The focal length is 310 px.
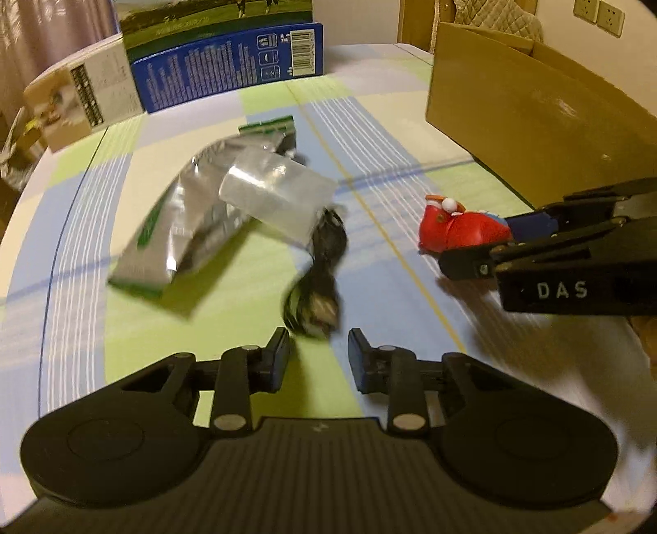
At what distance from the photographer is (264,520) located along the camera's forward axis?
3.5cm

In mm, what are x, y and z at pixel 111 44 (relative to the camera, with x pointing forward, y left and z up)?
(267, 287, 297)

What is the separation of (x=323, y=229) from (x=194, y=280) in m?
0.095

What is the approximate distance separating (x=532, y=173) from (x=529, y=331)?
14.6 centimetres

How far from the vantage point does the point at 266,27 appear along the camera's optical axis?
33.5 cm

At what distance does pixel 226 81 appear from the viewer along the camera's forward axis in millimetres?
378

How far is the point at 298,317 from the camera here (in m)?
0.159

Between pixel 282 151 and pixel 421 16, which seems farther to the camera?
pixel 421 16

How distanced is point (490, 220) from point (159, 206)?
8.46 inches

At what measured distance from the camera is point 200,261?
0.185m

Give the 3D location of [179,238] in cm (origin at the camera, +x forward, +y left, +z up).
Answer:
(17.8, 8.8, 1.4)

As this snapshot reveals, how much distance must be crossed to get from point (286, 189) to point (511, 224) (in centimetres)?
14.8

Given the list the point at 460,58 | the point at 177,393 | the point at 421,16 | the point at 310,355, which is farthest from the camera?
the point at 421,16

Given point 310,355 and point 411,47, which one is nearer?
point 310,355

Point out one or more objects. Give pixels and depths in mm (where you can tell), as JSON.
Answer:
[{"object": "pale box", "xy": [83, 98], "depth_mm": 301}, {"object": "black cable", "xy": [318, 279]}, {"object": "blue milk carton box", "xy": [230, 62], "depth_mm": 357}, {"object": "open brown cardboard box", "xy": [534, 124], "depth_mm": 195}, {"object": "clear plastic bag", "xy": [280, 197]}, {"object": "crumpled silver foil pouch", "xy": [185, 230], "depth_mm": 182}]

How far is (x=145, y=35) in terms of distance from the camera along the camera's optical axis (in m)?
0.277

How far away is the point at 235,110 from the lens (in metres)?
0.350

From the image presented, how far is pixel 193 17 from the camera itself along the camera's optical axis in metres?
0.286
